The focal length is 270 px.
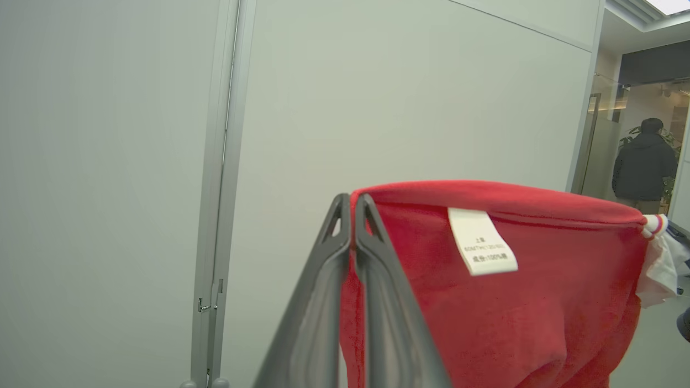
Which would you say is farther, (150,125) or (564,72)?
(564,72)

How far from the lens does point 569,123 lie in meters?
0.748

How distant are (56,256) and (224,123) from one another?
1.324 ft

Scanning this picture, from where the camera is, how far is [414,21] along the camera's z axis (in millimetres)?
585

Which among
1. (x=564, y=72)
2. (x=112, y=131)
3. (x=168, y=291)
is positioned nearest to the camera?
(x=112, y=131)

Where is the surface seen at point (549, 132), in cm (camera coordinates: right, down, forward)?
(57.2, -17.0, 73.3)

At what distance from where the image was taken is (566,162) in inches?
30.42

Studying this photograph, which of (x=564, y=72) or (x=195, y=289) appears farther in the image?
(x=564, y=72)

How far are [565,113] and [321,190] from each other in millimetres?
723

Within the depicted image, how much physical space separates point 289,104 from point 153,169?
0.293 meters

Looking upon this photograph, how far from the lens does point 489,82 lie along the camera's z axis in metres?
0.658

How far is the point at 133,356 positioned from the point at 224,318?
20.1cm

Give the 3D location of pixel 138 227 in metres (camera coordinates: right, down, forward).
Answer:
(-0.402, 0.066, 0.510)

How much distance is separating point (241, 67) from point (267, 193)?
25.6 cm

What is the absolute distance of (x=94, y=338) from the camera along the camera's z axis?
0.528m

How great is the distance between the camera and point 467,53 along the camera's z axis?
2.069 ft

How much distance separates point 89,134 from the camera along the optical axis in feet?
1.501

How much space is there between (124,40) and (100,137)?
17.9cm

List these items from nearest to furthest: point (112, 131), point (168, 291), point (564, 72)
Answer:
point (112, 131) < point (168, 291) < point (564, 72)

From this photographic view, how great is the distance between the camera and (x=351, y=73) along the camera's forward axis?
57.2 cm

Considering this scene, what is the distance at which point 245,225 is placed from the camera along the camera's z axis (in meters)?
0.575

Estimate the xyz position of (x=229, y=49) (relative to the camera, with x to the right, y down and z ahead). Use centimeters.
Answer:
(-22.2, -27.9, 50.3)

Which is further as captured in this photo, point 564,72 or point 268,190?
point 564,72
